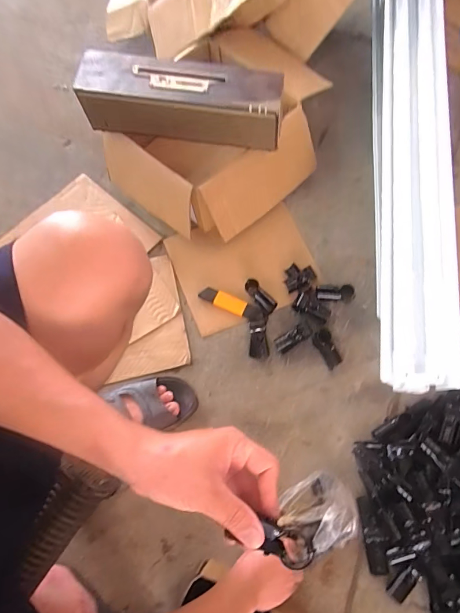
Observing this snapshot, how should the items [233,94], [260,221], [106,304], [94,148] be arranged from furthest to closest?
[94,148], [260,221], [233,94], [106,304]

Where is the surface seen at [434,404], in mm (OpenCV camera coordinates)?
(405, 197, 645)

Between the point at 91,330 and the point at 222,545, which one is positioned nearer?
the point at 91,330

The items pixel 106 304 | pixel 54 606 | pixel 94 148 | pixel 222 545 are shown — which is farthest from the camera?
pixel 94 148

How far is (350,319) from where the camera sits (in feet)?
2.500

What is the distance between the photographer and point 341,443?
0.648m

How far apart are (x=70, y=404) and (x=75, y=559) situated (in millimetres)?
495

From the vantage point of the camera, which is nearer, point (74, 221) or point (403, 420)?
point (74, 221)

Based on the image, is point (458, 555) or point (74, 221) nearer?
point (74, 221)

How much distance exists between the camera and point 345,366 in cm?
71.6

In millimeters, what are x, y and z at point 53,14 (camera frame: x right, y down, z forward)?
(-517, -856, 1328)

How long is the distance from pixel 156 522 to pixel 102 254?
1.688 feet

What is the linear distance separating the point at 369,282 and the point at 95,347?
24.21 inches

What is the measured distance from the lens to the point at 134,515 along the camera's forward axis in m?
0.633

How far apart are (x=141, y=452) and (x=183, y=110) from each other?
26.09 inches

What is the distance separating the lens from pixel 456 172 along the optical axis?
893mm

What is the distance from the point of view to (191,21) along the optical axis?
0.931 meters

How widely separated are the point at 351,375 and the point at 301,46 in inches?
32.94

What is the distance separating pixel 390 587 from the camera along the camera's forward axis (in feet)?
1.716

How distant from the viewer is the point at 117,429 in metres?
0.303

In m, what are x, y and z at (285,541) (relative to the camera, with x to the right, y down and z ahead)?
(0.091, 0.387, 0.526)

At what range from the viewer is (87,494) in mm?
477

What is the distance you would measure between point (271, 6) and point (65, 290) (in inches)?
35.98
